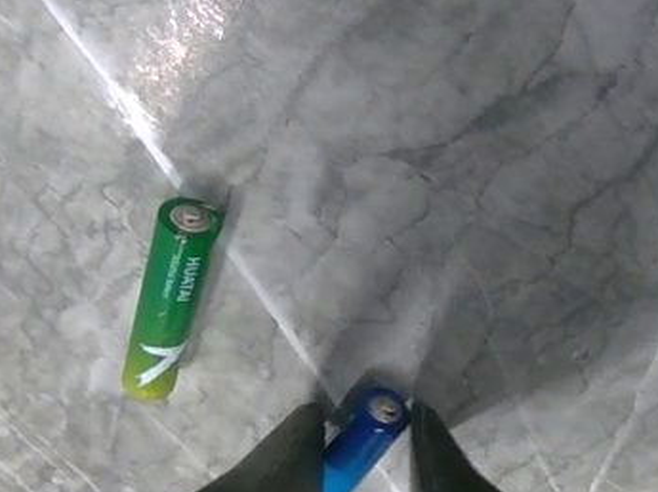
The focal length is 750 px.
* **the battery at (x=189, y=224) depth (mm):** 118
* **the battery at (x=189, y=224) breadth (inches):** 0.4
